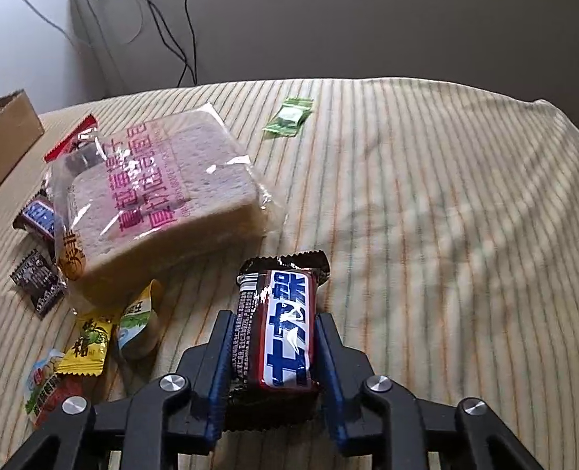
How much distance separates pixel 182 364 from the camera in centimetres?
8.4

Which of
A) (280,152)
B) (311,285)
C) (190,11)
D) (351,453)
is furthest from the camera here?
(190,11)

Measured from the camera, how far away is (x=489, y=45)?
1.443 feet

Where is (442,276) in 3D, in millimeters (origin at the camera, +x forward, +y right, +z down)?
(146, 75, 20)

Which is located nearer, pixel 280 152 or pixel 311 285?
pixel 311 285

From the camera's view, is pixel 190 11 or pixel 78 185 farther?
pixel 190 11

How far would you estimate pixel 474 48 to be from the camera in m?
0.45

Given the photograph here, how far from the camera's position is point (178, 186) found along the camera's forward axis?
0.15m

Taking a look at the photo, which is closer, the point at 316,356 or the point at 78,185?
the point at 316,356

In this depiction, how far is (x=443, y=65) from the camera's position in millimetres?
496

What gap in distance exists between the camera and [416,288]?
5.65 inches

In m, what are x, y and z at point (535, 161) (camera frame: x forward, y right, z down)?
(0.195, 0.193, -0.057)

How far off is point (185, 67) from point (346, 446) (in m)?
0.70

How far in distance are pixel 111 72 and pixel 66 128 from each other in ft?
1.45

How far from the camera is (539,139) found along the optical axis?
0.21 metres

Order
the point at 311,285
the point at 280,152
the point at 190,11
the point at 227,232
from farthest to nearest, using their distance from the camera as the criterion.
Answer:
the point at 190,11 > the point at 280,152 > the point at 227,232 > the point at 311,285

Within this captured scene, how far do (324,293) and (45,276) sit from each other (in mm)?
165

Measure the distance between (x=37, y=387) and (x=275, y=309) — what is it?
0.392 feet

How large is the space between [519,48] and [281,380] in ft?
2.22

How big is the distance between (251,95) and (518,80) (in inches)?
21.97

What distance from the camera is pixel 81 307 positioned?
0.13 m

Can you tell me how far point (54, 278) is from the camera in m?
0.16

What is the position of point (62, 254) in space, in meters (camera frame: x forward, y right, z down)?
(0.127, -0.108, 0.009)
